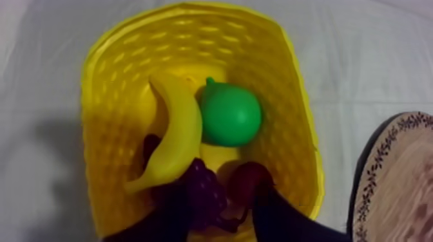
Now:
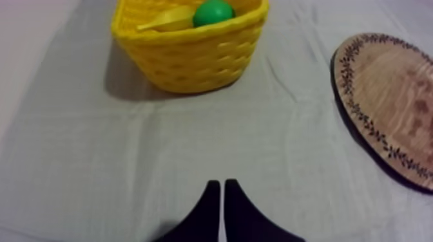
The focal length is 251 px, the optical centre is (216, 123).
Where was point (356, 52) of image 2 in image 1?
[386, 152]
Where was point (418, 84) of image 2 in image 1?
[429, 182]
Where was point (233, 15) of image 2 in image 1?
[260, 115]
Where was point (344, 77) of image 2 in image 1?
[364, 197]
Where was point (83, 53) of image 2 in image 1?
[47, 132]
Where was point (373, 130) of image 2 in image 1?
out of view
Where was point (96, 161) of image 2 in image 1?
out of view
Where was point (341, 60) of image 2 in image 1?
[368, 171]
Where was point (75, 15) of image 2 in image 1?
[18, 35]
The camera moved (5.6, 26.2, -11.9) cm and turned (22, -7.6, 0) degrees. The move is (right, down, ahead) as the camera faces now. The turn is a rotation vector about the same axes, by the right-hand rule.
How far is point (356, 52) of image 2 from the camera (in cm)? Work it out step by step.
Match in image 1: (386, 152)
Lens distortion: too large to triangulate
Estimated depth ≈ 35.0 cm
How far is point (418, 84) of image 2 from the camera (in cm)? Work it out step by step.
Match in image 1: (429, 182)
Lens distortion: too large to triangulate
Estimated depth ≈ 30.8 cm
